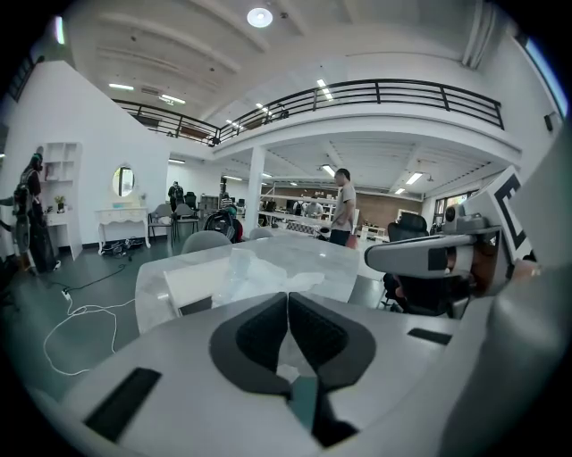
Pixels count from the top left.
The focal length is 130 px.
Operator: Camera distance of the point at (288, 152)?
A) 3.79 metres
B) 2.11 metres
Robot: A) 3.79 metres
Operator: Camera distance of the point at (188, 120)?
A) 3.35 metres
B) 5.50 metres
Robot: A) 3.35 metres
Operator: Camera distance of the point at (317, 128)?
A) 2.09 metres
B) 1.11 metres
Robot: A) 2.09 metres
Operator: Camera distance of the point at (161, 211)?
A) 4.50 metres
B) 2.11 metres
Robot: B) 2.11 metres
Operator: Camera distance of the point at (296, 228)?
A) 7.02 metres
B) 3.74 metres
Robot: B) 3.74 metres
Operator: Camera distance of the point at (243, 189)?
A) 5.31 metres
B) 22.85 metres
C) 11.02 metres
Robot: A) 5.31 metres
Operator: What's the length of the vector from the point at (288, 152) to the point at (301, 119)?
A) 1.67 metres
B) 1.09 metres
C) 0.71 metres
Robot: A) 1.67 metres
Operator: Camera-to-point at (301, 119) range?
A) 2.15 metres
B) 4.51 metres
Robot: A) 2.15 metres
